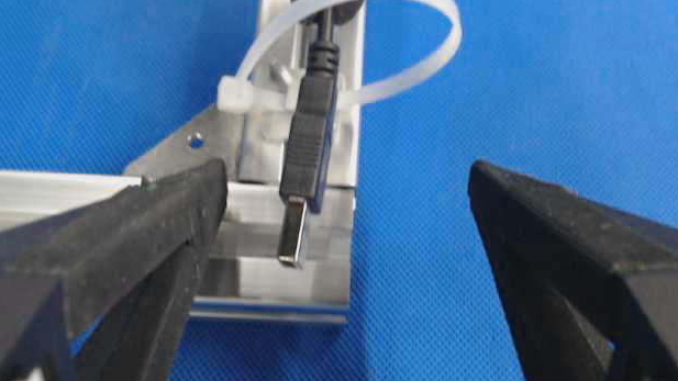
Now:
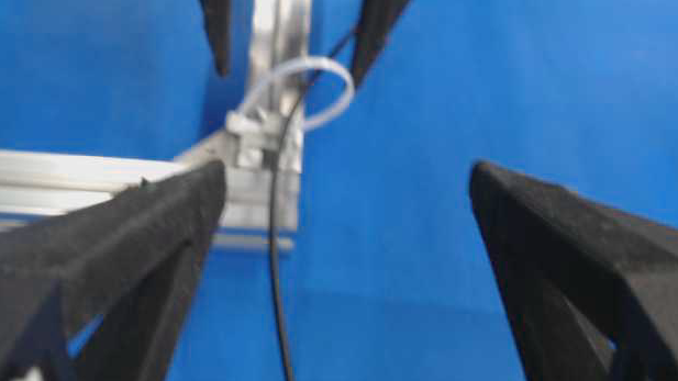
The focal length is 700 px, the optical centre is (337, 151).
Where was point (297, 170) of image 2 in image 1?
[351, 183]
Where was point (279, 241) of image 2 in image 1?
[320, 318]
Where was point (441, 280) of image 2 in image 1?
hidden
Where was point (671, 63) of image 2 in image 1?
out of view
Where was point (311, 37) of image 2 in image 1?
out of view
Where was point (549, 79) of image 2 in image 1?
out of view
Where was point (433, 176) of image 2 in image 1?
[594, 165]
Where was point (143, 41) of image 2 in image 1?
out of view
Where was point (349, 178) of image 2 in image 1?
[447, 174]
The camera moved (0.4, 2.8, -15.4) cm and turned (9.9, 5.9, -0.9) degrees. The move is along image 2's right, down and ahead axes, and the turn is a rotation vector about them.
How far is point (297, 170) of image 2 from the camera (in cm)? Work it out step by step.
In image 1: (351, 183)
Lens distortion: small
With the camera's turn undone = (351, 183) rotated by (-9.9, -5.9, 0.9) degrees = (277, 306)
Disparity in y = 306 − 170 = 136 px
Pixels from centre = 306 − 151 = 155 px
Depth = (focal length × move down − pixels from centre × move ahead) / disparity = (700 × 2.8 − 155 × (-15.4)) / 136 = (1960 − (-2387)) / 136 = 4347 / 136 = 32.0 cm
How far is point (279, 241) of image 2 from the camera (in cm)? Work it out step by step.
In image 1: (320, 318)
Lens distortion: small
With the camera's turn undone = (320, 318) rotated by (-9.9, -5.9, 0.9) degrees = (240, 454)
Disparity in y = 454 − 241 = 213 px
Pixels from centre = 454 − 151 = 303 px
Depth = (focal length × move down − pixels from centre × move ahead) / disparity = (700 × 2.8 − 303 × (-15.4)) / 213 = (1960 − (-4666.2)) / 213 = 6626.2 / 213 = 31.1 cm
